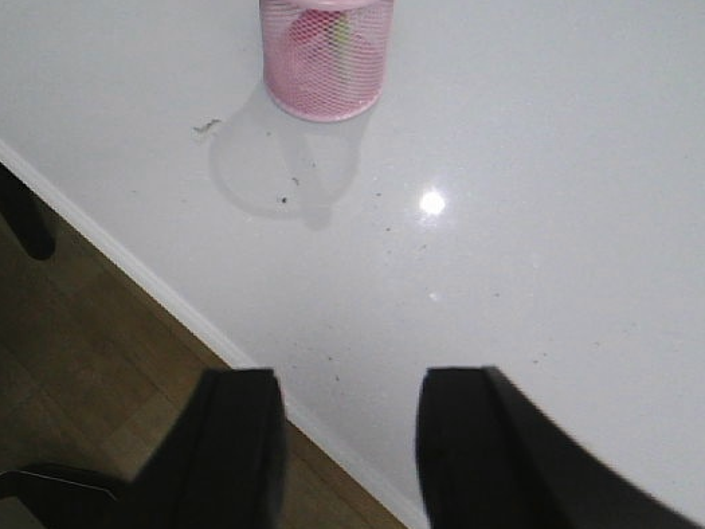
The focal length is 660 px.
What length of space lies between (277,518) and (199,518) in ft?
0.075

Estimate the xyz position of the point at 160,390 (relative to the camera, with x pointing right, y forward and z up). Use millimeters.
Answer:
(-332, 1149, -217)

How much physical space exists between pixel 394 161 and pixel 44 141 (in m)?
0.218

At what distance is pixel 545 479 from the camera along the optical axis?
84mm

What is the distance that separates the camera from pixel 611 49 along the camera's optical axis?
1.545 ft

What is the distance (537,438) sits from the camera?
9.3 centimetres

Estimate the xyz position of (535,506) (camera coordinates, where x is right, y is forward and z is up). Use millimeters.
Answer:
(23, 85, -30)

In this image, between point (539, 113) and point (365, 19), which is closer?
point (365, 19)

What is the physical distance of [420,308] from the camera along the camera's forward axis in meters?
0.371

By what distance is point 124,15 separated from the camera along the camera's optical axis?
460mm

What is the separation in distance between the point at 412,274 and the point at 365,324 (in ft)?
0.136

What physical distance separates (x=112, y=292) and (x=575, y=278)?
1.016 m

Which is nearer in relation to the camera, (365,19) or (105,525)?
(105,525)

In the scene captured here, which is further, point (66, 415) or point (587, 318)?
point (66, 415)

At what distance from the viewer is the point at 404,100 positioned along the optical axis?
1.440ft

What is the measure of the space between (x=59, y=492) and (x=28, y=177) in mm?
722

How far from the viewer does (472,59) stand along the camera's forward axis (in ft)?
1.505

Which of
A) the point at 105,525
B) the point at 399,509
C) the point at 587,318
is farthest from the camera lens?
the point at 587,318

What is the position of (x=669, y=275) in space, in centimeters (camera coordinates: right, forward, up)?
(18.3, 39.0, -0.6)

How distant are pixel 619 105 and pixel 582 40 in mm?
61

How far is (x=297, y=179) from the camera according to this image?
406 mm

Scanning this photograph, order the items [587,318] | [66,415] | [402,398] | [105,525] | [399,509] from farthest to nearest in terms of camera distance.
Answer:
[66,415], [587,318], [402,398], [399,509], [105,525]

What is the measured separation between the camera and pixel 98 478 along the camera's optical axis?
1073mm
